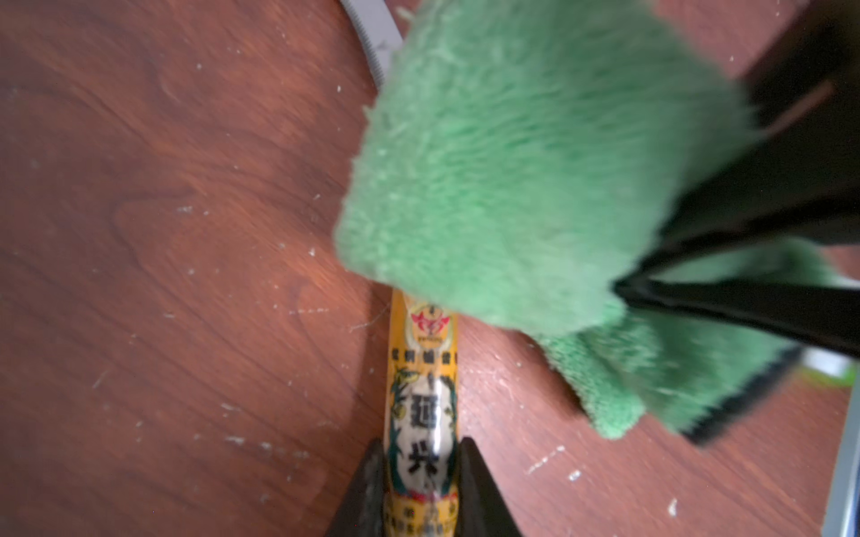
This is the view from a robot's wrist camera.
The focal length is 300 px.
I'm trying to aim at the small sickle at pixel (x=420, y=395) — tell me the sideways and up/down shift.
I'd say 0.001 m left and 0.027 m up.
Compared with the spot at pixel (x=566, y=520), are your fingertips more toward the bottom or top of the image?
The fingertips are closer to the top edge than the spot at pixel (x=566, y=520).
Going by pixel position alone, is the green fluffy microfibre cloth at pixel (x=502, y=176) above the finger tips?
Yes.
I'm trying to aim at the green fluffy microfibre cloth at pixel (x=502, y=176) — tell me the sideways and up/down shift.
I'd say 0.016 m right and 0.077 m up.
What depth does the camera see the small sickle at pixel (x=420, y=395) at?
Approximately 0.079 m.
